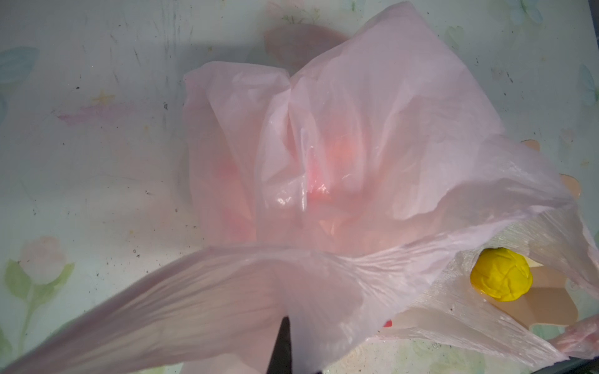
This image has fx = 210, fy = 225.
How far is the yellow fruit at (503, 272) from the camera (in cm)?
27.0
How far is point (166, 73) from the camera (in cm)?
26.2
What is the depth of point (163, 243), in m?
0.250
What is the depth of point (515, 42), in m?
0.404
